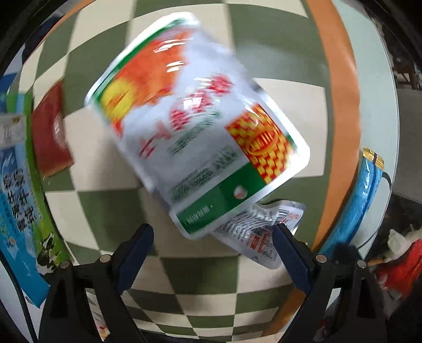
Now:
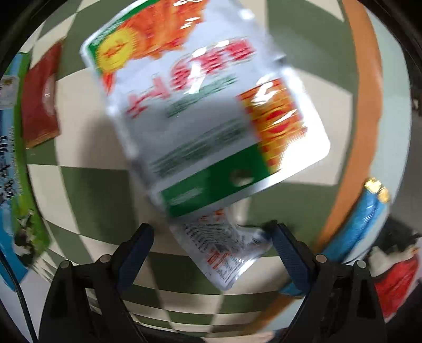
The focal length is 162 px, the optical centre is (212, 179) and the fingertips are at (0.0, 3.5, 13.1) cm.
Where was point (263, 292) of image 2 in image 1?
[276, 285]
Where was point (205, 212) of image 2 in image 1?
[219, 224]
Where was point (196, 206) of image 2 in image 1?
[209, 221]
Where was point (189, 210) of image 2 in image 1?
[204, 225]
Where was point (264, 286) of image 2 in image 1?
[276, 279]
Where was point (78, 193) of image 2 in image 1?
[96, 213]
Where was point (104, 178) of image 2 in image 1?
[120, 198]
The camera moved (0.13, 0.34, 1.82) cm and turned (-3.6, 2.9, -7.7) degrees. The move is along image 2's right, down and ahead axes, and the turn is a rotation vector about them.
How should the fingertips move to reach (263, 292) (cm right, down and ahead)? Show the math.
Match in image 1: (276, 285)
Lens distortion: too large to triangulate
Depth ≈ 18.0 cm
Right of the camera ≈ 7.3 cm
Down from the camera ≈ 16.0 cm
Offset = (right, down, depth) - fingertips = (7.3, 16.0, 18.0) - (0.0, 3.5, 13.1) = (7.3, 12.5, 4.9) cm
Would the fingertips close on that exact spot? no
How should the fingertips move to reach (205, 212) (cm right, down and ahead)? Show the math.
Match in image 1: (219, 224)
Lens distortion: small
With the camera's turn undone = (219, 224) rotated by (3.6, -2.9, 7.7) degrees = (205, 213)
Parallax in y = 213 - 212 = 1 px, too small to triangulate
Depth ≈ 11.4 cm
Right of the camera = (x - centre x) * depth / focal length = (205 - 212) * 11.4 / 162 = -0.5 cm
Down from the camera = (y - centre y) * depth / focal length = (212 - 179) * 11.4 / 162 = 2.3 cm
Offset = (right, down, depth) - fingertips = (-0.5, 2.3, 11.4) - (0.0, 3.5, 13.1) = (-0.5, -1.2, -1.7) cm
Would the fingertips close on that exact spot? maybe
